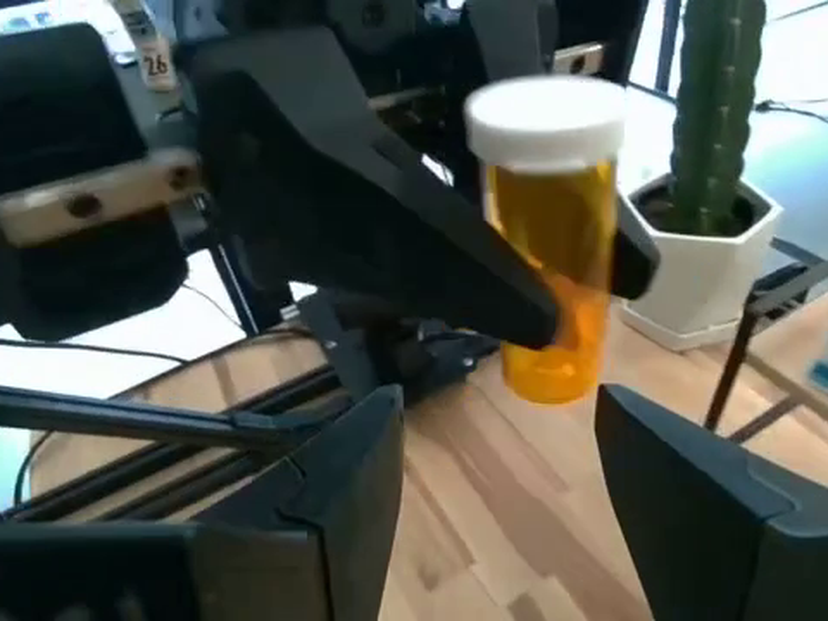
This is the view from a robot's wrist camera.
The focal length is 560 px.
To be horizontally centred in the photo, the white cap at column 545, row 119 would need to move left.
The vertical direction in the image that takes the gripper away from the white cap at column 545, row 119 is down.
